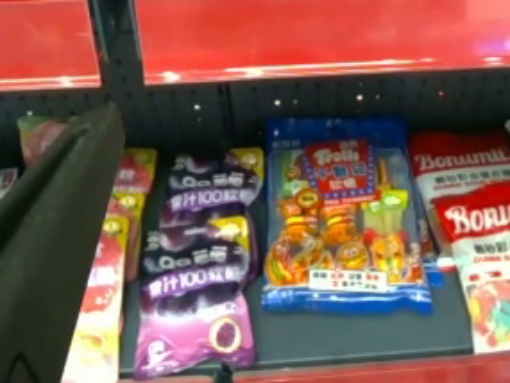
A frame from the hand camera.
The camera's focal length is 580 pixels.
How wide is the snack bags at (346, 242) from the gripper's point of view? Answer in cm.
15.2 cm.
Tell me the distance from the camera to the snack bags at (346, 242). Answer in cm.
58.2 cm.
